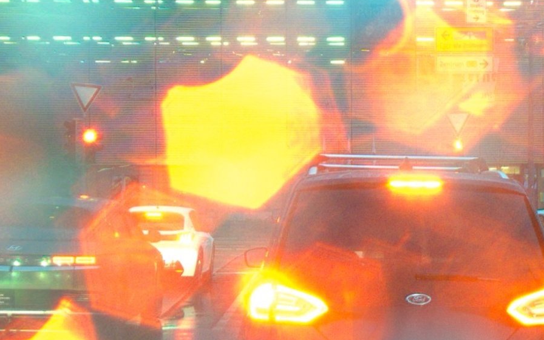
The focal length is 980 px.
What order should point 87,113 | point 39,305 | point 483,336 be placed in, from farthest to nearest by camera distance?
1. point 87,113
2. point 39,305
3. point 483,336

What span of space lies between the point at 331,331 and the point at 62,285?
5861 millimetres

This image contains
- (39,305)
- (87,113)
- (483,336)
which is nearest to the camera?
(483,336)

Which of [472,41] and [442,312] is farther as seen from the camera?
[472,41]

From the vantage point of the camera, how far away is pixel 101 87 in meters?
26.5

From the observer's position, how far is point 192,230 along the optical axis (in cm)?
1835

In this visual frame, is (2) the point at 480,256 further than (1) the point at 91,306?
No

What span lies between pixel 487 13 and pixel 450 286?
76.2ft

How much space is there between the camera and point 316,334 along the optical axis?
4755 millimetres

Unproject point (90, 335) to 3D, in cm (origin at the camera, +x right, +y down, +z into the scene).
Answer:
(-180, 159, 1009)

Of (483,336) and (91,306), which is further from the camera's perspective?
(91,306)

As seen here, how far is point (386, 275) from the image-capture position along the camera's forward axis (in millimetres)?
4649

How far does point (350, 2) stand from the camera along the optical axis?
2702 cm

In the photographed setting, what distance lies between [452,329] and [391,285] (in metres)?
0.35

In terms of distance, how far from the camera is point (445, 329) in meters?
4.60

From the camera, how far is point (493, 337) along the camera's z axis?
180 inches

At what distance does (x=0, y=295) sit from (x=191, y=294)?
8019mm

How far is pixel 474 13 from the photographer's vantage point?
2683 cm

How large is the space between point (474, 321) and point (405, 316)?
332 mm

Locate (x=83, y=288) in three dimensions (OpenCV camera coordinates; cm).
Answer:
(-186, 114, 1009)

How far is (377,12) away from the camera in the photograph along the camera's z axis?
27.1 meters

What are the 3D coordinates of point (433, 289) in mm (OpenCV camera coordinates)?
(778, 551, 4662)

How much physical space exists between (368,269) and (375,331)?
0.96 ft
